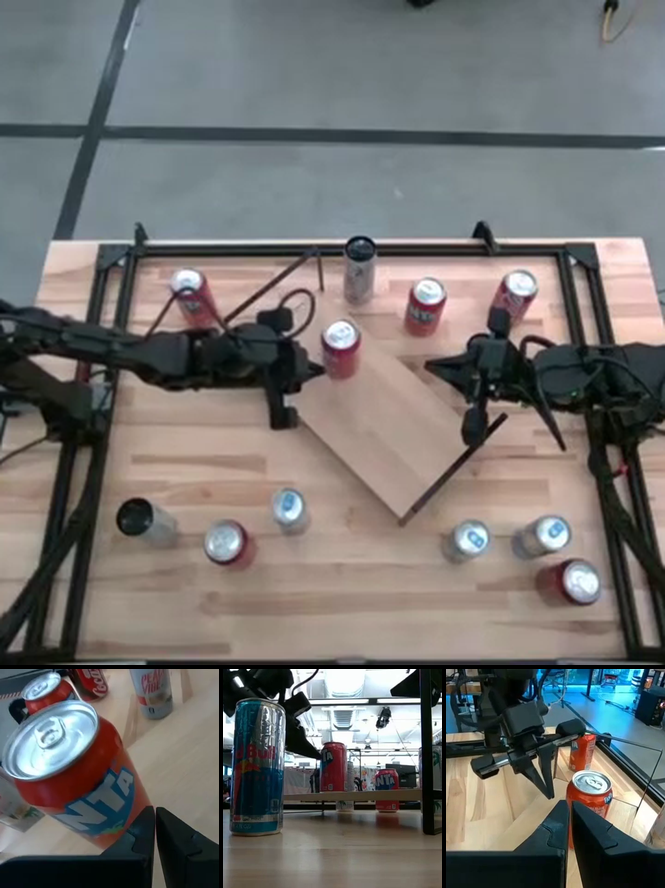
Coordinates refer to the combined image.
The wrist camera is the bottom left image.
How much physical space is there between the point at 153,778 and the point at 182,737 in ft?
0.215

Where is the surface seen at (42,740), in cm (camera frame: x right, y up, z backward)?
(-3.5, 2.0, -11.0)

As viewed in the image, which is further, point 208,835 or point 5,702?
point 5,702

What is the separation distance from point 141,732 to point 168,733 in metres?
0.087

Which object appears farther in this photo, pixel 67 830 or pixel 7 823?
pixel 7 823

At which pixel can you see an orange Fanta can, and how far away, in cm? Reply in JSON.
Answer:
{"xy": [72, 773], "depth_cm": 10.0}

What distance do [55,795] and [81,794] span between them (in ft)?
0.041

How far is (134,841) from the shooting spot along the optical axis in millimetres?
65

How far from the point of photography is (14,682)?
2960 millimetres

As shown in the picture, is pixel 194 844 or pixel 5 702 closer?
pixel 194 844

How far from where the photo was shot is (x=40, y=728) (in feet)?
0.380

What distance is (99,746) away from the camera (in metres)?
0.103

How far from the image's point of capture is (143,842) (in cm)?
6.4

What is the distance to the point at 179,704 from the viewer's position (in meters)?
0.331

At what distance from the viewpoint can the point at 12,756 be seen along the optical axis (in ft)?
0.368

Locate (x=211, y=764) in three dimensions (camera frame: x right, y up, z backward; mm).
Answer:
(108, 15, -196)

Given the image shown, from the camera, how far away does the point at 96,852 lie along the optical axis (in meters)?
0.192
